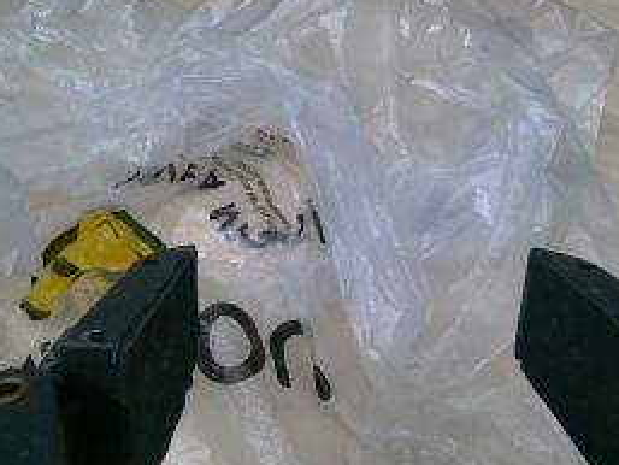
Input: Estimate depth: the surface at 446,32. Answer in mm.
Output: About 201mm
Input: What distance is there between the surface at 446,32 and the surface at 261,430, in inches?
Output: About 6.2in
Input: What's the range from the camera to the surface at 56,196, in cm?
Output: About 21.3cm
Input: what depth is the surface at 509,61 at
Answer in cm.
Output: About 20.3cm
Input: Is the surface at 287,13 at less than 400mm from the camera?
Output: Yes
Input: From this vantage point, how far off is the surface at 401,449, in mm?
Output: About 155mm
